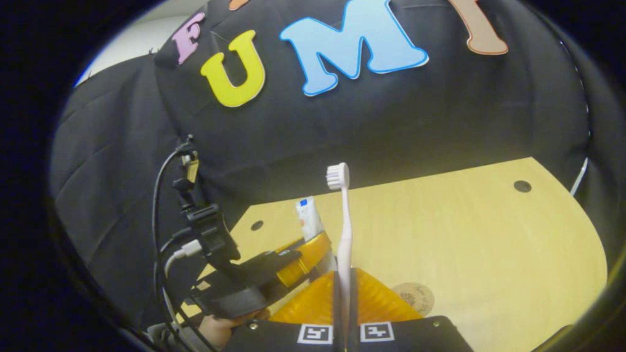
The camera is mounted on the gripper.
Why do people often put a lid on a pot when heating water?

A lid traps heat, so the water boils sooner.

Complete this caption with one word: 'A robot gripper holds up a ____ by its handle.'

Toothbrush

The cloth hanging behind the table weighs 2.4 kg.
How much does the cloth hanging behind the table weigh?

The cloth weighs 2.4 kg.

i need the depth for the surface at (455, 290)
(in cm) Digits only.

21

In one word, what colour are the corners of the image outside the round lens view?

Black

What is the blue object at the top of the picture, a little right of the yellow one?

It is a large blue cut-out letter M.

